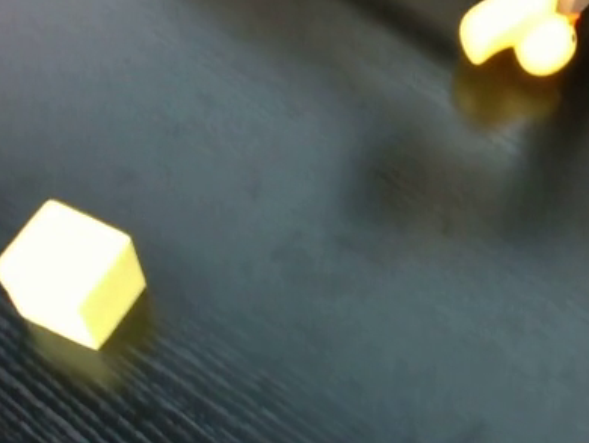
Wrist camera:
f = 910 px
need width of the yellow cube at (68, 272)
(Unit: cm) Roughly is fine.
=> It measures about 5 cm.
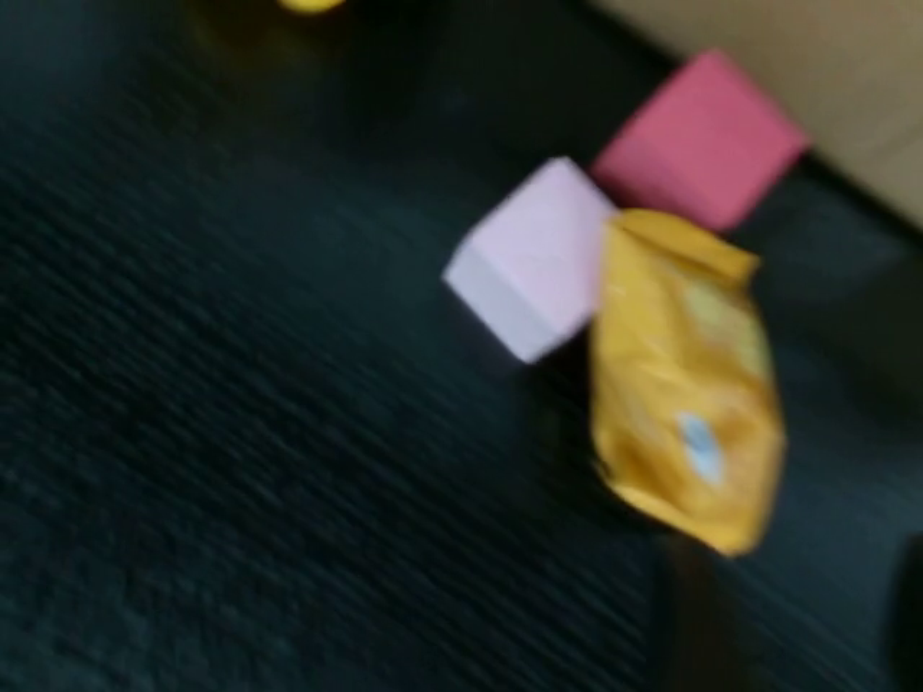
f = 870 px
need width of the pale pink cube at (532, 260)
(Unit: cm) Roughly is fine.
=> It measures about 5 cm.
